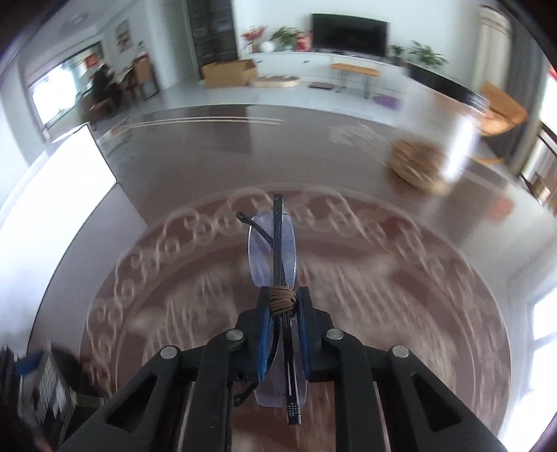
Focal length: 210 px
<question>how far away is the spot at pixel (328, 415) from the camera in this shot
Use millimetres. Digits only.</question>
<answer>83</answer>
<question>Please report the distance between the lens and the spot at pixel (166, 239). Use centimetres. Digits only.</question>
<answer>15.6</answer>
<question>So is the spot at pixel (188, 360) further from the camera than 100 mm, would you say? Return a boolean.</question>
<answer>false</answer>
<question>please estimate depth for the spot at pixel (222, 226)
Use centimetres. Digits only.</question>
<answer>15.9</answer>
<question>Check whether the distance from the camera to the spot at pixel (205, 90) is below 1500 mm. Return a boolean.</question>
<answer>false</answer>
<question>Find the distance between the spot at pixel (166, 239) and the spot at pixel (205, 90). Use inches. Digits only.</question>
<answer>120.5</answer>
